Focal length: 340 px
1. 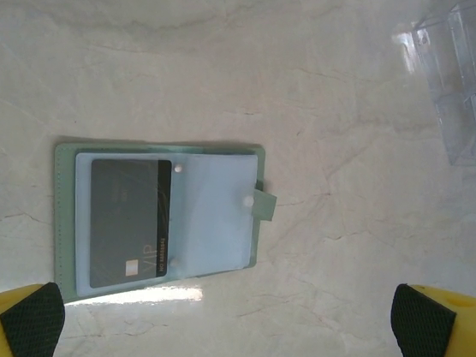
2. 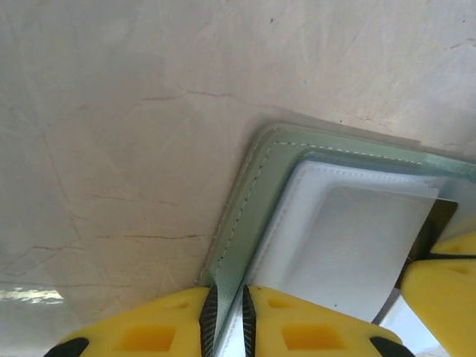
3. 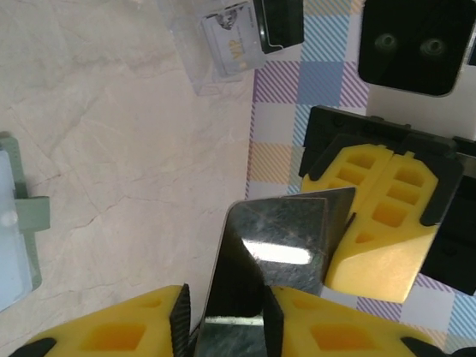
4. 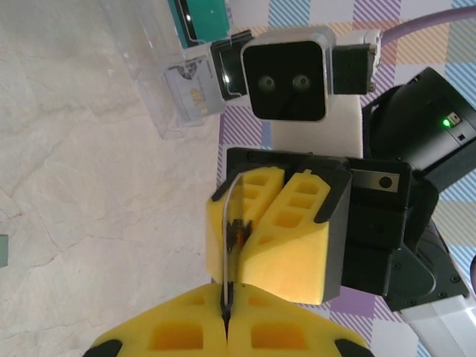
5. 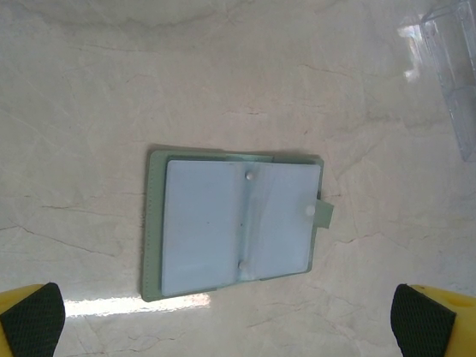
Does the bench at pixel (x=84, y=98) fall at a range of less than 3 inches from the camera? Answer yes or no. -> No.
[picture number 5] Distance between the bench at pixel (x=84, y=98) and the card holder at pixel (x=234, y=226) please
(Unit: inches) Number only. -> 5.3
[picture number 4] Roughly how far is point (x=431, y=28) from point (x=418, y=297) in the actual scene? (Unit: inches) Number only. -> 23.8
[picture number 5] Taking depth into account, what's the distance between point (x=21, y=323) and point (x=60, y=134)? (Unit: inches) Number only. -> 5.5
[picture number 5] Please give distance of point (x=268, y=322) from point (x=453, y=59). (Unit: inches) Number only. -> 14.0
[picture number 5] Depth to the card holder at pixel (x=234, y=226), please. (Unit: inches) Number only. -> 9.9
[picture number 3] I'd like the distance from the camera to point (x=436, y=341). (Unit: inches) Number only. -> 27.6
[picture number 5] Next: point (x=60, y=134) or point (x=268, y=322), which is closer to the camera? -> point (x=60, y=134)
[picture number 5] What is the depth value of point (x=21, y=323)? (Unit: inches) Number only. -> 2.9
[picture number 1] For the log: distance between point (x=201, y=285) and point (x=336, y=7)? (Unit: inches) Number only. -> 10.7
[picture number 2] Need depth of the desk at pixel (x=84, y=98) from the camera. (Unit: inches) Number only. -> 2.1
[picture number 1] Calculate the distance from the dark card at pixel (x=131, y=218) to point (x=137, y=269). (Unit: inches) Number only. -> 1.5
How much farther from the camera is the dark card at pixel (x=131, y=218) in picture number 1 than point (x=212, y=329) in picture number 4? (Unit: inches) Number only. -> 6.2
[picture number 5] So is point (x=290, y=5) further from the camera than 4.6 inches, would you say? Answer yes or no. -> Yes.
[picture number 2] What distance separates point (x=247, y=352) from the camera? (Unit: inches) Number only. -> 3.5
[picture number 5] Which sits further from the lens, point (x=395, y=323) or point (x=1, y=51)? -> point (x=1, y=51)
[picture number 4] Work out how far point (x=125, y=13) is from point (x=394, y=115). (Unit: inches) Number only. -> 11.2
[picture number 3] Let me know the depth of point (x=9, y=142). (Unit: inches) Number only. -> 7.5
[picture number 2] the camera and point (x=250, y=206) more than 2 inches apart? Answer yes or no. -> Yes.
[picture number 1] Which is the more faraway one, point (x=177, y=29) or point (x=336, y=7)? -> point (x=336, y=7)
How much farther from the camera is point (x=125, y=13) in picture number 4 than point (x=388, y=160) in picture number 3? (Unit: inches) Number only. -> 8.0
